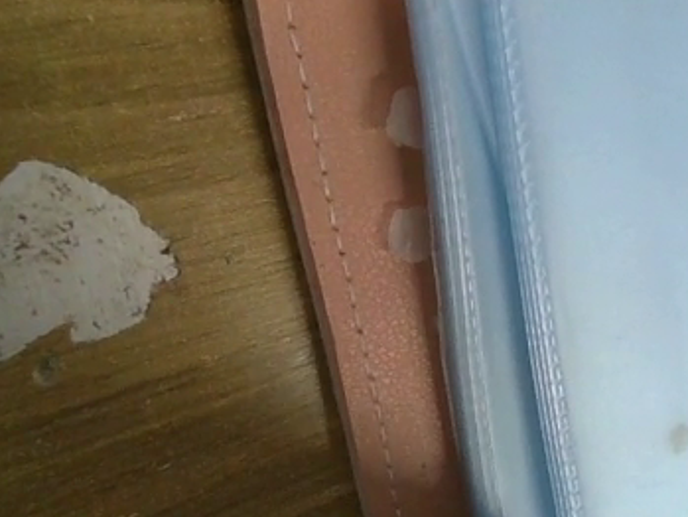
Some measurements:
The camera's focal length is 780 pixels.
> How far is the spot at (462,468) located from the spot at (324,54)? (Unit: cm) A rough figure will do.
5 cm.
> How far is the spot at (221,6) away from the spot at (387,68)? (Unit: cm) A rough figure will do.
2 cm.
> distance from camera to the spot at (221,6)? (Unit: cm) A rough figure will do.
8 cm.
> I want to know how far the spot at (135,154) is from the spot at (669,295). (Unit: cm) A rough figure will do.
6 cm.
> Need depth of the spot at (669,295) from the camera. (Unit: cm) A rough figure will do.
9 cm.
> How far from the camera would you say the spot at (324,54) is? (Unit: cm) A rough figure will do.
8 cm.
